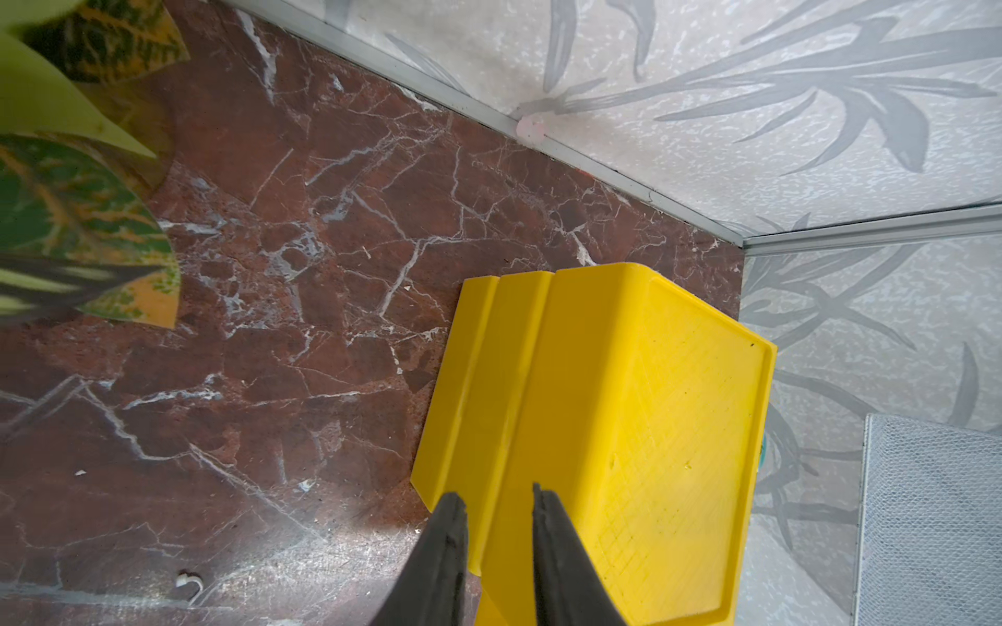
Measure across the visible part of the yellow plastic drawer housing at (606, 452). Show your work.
True span ≈ 27.6 cm
Endpoints: (426, 423), (754, 476)
Span in pixels = √((754 - 426)² + (476 - 423)²) = 332 px
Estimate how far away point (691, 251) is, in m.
0.609
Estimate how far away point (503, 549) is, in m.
0.213
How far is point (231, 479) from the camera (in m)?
0.283
